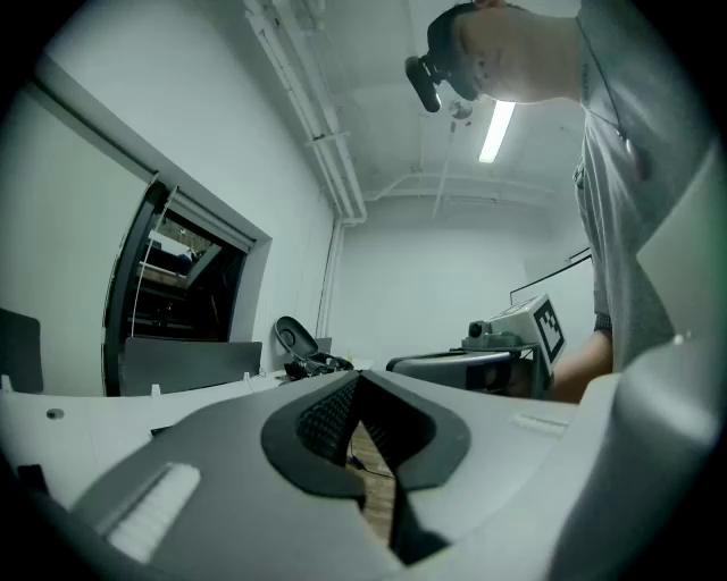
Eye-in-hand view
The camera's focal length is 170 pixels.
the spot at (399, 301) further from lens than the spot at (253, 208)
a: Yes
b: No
a: Yes
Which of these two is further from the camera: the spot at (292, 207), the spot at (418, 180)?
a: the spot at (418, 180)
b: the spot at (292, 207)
a: the spot at (418, 180)
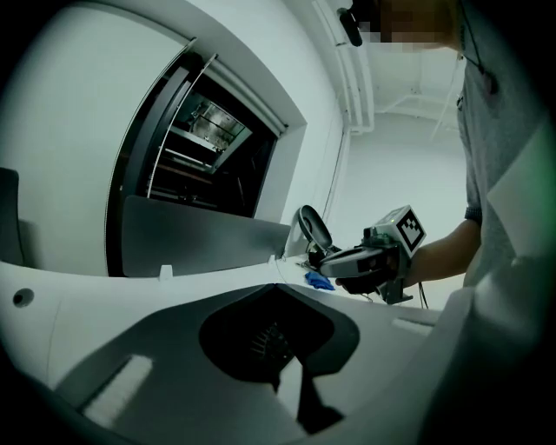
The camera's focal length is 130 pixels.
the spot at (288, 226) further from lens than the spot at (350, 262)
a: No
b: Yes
b: Yes
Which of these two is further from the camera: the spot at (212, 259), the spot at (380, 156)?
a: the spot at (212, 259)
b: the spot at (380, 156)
b: the spot at (380, 156)
